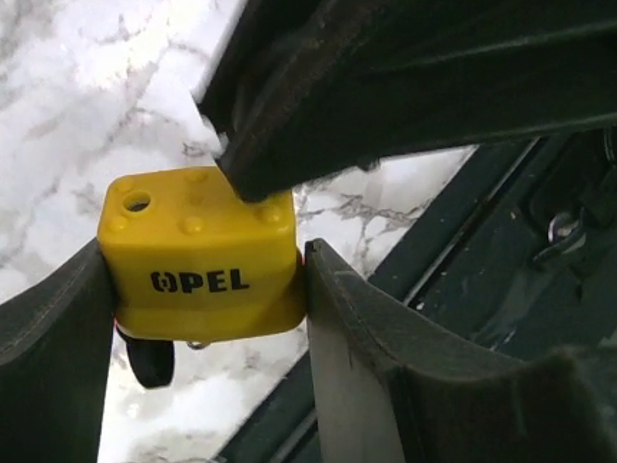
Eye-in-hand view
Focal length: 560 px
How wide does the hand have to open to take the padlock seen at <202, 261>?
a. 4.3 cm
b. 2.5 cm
a
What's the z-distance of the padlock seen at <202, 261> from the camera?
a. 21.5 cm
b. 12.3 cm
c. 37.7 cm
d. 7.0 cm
b
